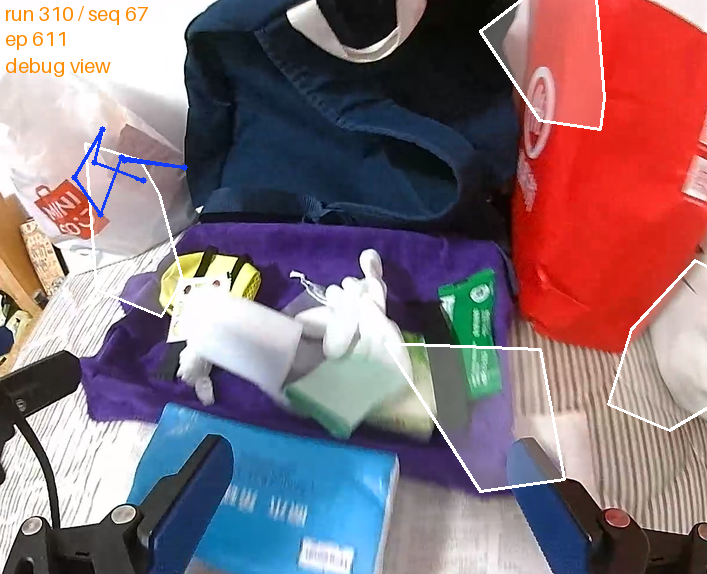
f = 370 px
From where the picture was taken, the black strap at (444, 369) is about 24.0 centimeters away.
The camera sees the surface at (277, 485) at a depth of 16.5 centimeters.
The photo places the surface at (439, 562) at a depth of 17.2 centimeters.
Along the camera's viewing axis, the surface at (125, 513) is 6.1 centimeters out.
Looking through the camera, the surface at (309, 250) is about 36.3 centimeters away.
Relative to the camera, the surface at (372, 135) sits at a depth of 36.6 centimeters.
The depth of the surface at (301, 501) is 15.8 centimeters.
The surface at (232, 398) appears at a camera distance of 26.6 centimeters.
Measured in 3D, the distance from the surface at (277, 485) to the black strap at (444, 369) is 13.5 centimeters.
